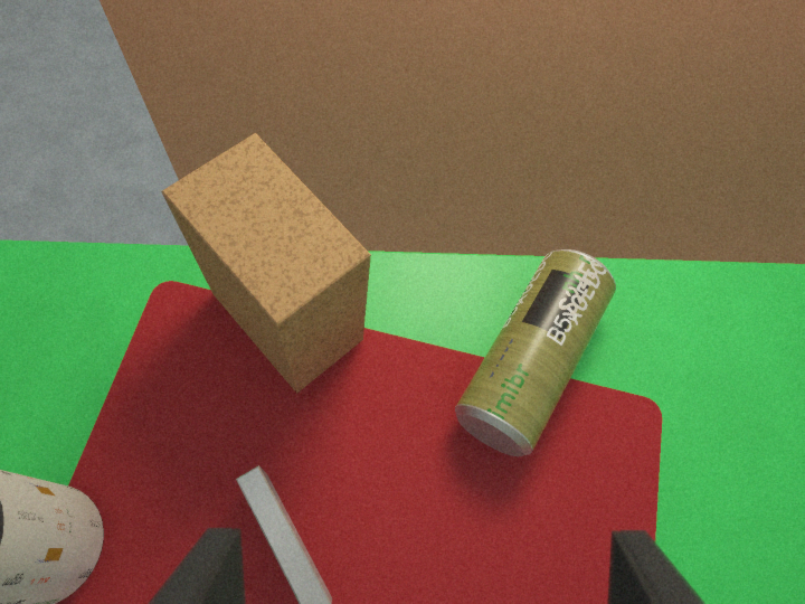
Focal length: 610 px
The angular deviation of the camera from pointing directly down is 23°.
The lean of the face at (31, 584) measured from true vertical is 0°.
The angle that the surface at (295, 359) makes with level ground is 90°.
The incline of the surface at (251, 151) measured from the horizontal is 0°.
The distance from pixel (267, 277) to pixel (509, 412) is 6.3 in.
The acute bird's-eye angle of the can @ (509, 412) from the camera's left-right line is 58°.
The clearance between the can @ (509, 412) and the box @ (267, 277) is 3.0 in.
